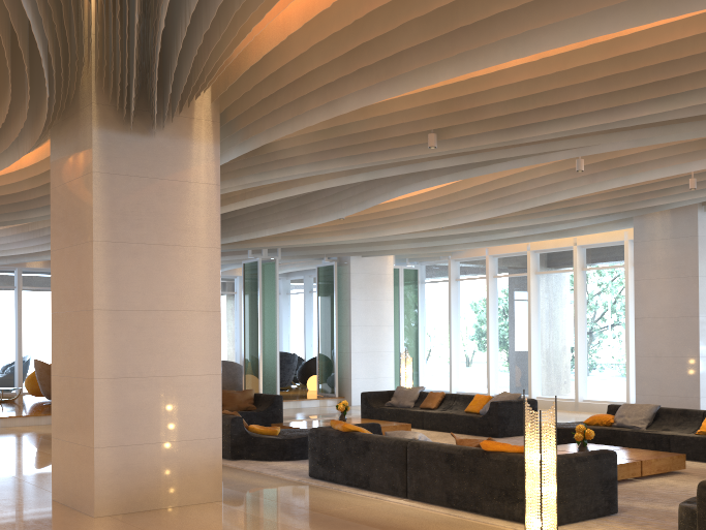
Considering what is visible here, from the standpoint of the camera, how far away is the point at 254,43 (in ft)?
26.1

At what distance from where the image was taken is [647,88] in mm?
7627

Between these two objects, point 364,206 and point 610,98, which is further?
point 364,206

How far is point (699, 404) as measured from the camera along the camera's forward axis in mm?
13554

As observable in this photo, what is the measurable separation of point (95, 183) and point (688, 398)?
9490mm

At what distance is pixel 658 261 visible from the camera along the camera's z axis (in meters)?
14.3

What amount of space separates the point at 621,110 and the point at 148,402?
509 centimetres

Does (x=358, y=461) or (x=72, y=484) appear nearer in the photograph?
(x=72, y=484)

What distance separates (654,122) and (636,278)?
6522 millimetres

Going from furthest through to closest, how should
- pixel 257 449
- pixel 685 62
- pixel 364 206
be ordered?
pixel 364 206 → pixel 257 449 → pixel 685 62

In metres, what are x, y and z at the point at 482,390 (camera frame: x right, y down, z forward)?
(3.08, 2.99, 21.61)

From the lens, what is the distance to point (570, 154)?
974 centimetres

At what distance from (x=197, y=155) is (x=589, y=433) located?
203 inches

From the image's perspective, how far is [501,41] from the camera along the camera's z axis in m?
6.43

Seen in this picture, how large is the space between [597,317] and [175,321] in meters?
11.9

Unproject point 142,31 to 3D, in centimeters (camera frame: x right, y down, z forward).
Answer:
(-164, -182, 751)

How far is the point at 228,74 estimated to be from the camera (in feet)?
28.5

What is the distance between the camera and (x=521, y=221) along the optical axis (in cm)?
1573

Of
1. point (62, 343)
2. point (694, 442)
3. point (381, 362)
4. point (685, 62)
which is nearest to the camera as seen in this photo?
point (685, 62)

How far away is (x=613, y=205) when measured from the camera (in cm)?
1379

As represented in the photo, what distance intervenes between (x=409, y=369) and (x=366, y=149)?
8.73 m

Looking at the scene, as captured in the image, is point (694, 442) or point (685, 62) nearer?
point (685, 62)

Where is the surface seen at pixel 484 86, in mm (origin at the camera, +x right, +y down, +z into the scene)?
(1194, -1619, 8364)
